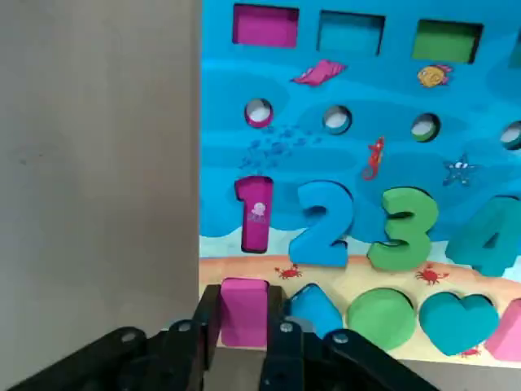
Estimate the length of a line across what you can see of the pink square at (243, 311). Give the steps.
Real size ≈ 3.2 cm
Opposite edges: (242, 347), (244, 278)
Apparent size = √((244 - 242)² + (347 - 278)²) = 69 px
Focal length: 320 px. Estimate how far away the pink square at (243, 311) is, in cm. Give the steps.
Depth = focal length × real size / apparent size = 320 × 3.2 / 69 = 14.8 cm
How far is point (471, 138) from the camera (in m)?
0.123
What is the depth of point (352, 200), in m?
0.132
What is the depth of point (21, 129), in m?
0.140
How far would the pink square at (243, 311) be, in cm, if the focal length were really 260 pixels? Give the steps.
Depth = focal length × real size / apparent size = 260 × 3.2 / 69 = 12.1 cm
